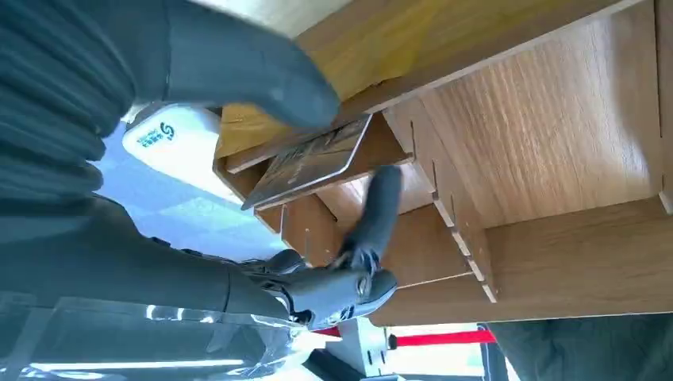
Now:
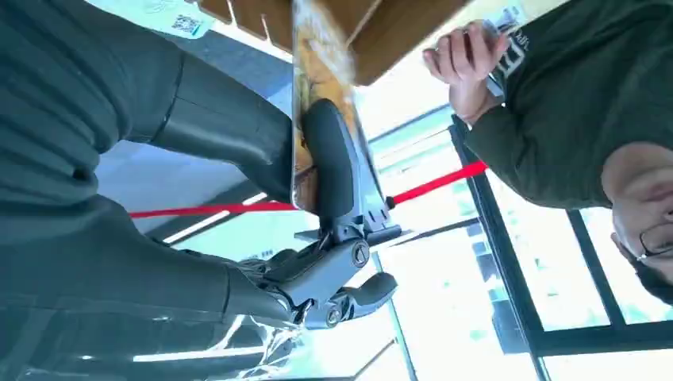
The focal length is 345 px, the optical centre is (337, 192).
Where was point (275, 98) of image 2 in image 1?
hidden
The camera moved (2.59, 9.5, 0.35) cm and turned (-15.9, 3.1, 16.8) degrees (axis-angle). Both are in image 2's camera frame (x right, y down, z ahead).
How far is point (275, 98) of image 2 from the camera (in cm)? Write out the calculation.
In image 1: hidden, so can't triangulate
Estimated depth ≈ 205.6 cm
